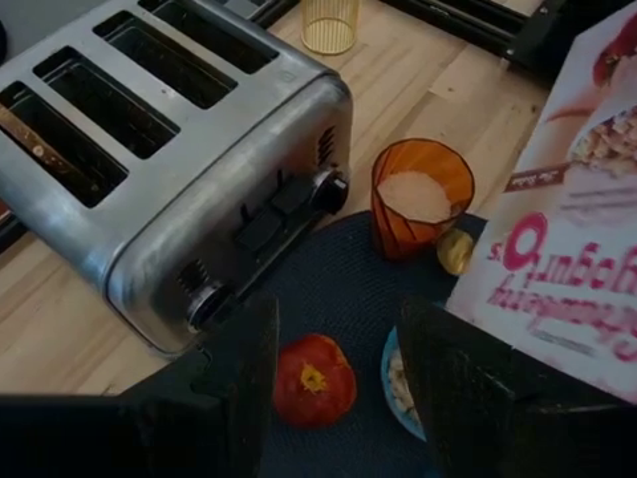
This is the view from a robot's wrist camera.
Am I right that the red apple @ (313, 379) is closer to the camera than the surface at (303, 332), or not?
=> yes
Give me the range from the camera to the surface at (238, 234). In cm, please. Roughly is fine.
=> 32 centimeters or so.
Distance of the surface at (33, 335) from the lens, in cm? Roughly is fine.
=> Roughly 42 centimeters.
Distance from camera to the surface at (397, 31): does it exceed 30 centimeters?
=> yes
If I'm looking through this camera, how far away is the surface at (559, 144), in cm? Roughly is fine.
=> Close to 31 centimeters.
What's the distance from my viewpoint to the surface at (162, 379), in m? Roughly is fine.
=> 0.06 meters or so.
